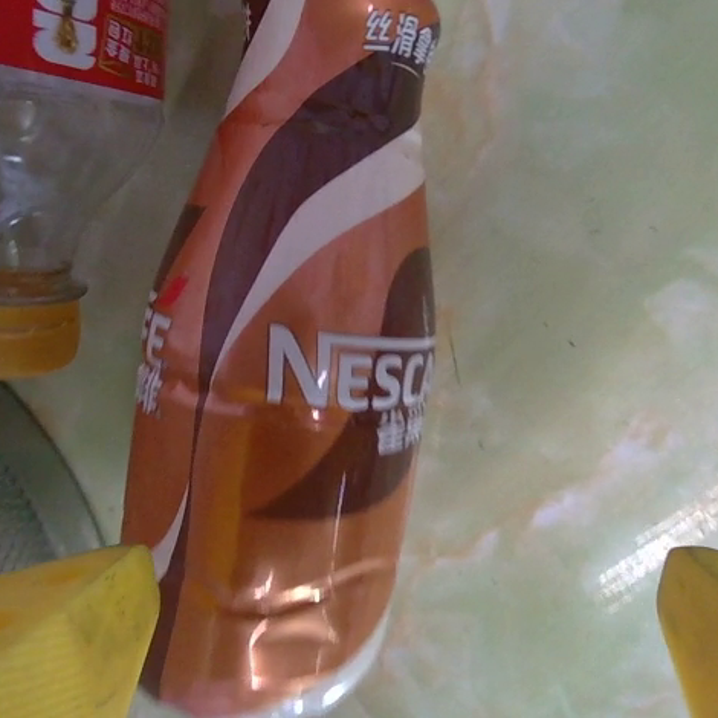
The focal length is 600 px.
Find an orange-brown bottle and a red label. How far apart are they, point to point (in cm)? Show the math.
Orange-brown bottle: pixel (284, 378), depth ≈ 9.7 cm
Red label: pixel (90, 34), depth ≈ 10.3 cm
Offset in the image plane ≈ 6.8 cm
Depth offset = 10.3 − 9.7 = 0.6 cm
Total distance = √(offset in the image plane² + depth offset²) = √(6.8² + 0.6²) = 6.8 cm
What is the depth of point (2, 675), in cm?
6.0
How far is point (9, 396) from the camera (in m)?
0.175
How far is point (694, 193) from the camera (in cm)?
13.0
